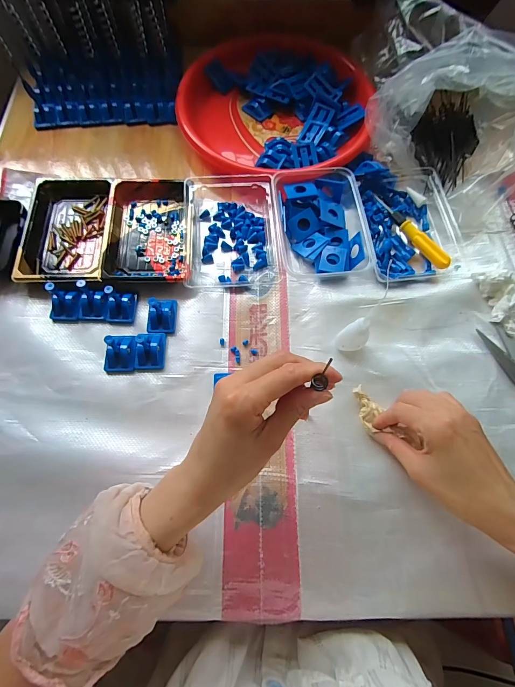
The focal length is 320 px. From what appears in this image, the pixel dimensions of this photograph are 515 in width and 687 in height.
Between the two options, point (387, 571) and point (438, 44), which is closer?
point (387, 571)

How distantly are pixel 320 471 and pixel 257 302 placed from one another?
0.698ft

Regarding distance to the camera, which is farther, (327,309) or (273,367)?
(327,309)

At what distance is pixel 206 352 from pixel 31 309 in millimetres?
230

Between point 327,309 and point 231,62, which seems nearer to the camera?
point 327,309

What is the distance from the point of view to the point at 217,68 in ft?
1.760

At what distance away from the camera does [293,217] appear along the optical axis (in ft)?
1.474

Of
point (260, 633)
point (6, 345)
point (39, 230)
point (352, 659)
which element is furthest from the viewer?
point (39, 230)

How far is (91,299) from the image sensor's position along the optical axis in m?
0.399

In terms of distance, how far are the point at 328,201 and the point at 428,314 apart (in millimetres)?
211

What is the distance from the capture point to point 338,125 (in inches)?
20.08

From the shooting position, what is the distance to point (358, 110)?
1.661 ft

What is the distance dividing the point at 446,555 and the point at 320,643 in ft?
0.504

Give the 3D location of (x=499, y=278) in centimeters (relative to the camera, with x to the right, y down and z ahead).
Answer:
(29.8, -8.0, 40.0)

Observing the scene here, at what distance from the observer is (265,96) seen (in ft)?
1.711

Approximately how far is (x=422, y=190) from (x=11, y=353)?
0.591 m

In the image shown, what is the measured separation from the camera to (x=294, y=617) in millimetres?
304

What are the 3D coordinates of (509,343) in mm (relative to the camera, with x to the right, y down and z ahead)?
(311, 0, 400)

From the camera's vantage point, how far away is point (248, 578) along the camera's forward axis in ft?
1.023

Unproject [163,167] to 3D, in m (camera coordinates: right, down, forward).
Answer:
(-0.146, -0.273, 0.505)

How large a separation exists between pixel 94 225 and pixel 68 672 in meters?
0.468

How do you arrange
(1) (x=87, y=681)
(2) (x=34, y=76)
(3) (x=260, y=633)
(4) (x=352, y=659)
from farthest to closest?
(2) (x=34, y=76), (3) (x=260, y=633), (4) (x=352, y=659), (1) (x=87, y=681)

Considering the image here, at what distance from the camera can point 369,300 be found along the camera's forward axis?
1.360 ft
